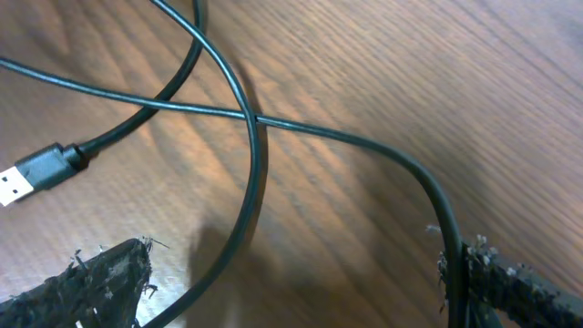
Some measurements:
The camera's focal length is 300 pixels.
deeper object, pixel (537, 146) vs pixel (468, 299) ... Pixel (537, 146)
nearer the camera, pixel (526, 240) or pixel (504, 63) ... Pixel (526, 240)
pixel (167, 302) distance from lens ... 121 millimetres
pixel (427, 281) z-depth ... 134 millimetres
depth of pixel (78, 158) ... 135 millimetres
